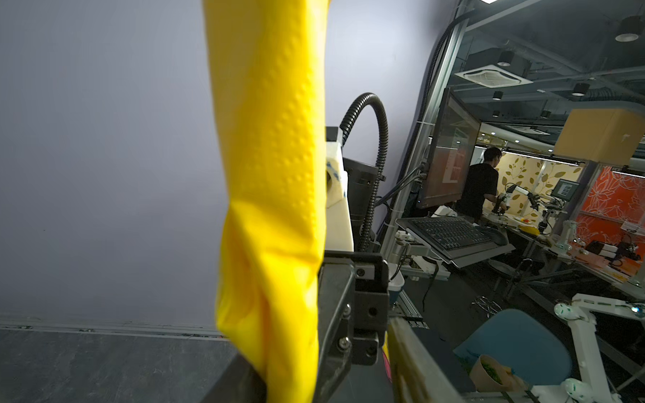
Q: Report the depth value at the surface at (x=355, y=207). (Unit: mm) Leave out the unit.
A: 228
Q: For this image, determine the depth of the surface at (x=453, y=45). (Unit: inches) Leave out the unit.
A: 22.3
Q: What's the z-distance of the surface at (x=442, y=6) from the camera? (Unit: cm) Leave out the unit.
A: 55.8
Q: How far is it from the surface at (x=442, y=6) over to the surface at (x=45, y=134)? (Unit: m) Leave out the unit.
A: 0.907
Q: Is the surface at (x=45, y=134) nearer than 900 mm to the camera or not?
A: yes
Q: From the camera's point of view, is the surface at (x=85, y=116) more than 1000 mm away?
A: no
